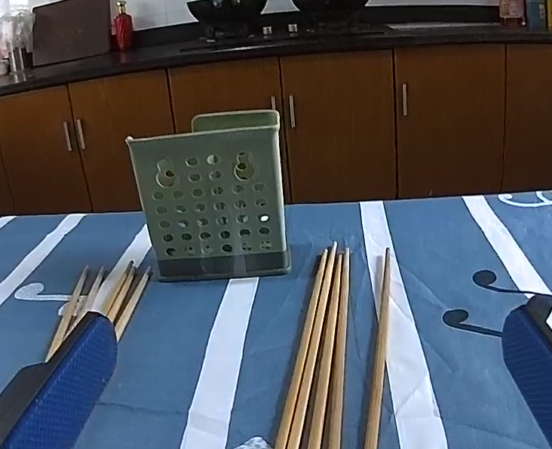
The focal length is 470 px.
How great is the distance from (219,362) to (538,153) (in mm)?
1635

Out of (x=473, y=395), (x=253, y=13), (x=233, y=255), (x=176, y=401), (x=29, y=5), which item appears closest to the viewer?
(x=473, y=395)

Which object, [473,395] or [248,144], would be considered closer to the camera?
[473,395]

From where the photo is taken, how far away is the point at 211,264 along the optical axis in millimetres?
439

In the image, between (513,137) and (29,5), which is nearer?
(513,137)

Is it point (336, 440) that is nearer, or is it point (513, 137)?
point (336, 440)

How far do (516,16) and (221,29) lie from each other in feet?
4.311

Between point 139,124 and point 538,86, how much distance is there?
144.0 centimetres

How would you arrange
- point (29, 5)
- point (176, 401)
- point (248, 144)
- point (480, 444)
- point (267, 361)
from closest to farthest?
1. point (480, 444)
2. point (176, 401)
3. point (267, 361)
4. point (248, 144)
5. point (29, 5)

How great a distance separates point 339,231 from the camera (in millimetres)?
508

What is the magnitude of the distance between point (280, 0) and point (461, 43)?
2.808ft

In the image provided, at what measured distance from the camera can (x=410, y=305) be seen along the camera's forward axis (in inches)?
14.65

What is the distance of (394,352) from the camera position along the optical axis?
0.324 meters

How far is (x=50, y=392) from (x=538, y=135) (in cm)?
179.9

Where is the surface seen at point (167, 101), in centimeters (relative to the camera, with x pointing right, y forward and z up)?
(-37.2, 151.5, 41.0)

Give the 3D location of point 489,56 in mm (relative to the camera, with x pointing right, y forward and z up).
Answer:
(731, 1409, 571)

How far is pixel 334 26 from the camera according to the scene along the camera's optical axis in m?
1.610

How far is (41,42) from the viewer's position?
6.208 feet

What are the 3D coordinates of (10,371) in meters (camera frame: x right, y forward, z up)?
(-0.220, 0.326, -0.125)

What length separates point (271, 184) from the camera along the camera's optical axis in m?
0.402

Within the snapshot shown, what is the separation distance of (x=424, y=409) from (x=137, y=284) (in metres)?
0.293

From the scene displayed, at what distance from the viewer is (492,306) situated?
1.156 feet

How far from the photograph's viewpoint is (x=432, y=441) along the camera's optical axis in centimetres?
24.6
